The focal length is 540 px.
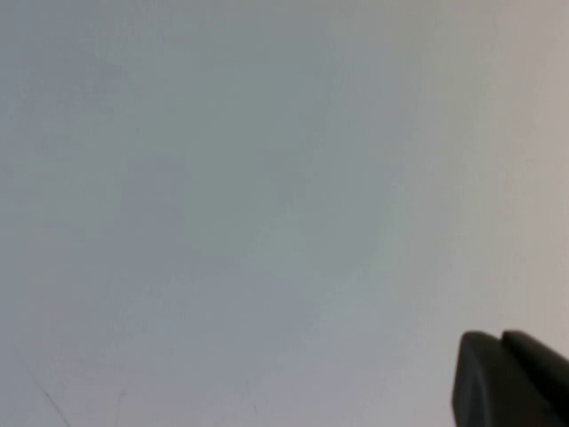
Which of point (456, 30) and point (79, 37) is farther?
point (456, 30)

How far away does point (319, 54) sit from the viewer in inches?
14.75

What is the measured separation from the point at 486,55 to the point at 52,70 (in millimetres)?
300

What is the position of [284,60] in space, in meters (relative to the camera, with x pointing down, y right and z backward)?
(-0.113, 0.001, -0.370)

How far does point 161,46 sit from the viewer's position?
0.352 m

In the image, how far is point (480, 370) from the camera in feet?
0.326

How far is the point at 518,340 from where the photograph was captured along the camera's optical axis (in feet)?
0.357

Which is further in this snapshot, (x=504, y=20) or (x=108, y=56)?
(x=504, y=20)

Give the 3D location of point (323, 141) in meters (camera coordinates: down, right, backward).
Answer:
(-0.059, 0.029, -0.382)

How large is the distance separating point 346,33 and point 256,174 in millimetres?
117

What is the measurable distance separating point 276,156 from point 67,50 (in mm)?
149

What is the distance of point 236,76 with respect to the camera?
36.4 cm

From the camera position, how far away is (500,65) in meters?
0.400

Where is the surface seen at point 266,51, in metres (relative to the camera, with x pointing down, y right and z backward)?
(-0.118, -0.011, -0.367)

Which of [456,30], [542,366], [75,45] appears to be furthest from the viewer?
[456,30]

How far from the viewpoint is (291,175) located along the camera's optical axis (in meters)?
0.379

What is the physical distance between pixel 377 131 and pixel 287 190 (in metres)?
0.079

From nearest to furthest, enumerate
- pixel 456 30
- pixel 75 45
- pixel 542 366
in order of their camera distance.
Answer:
pixel 542 366 < pixel 75 45 < pixel 456 30

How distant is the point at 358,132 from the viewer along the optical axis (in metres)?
0.387

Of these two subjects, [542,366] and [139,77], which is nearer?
[542,366]

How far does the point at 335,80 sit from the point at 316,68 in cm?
1.6

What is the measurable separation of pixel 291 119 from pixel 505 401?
30.8 centimetres

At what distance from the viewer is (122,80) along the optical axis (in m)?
0.350
